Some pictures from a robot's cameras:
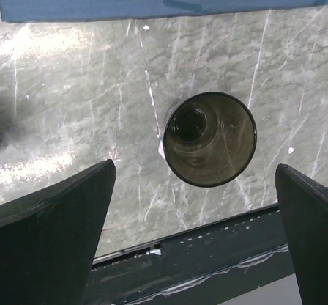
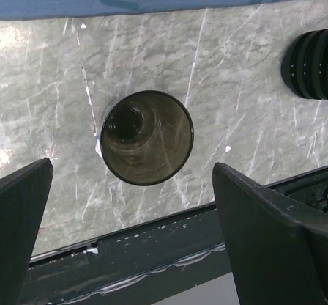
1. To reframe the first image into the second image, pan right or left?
Right
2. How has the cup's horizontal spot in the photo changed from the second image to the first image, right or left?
Right
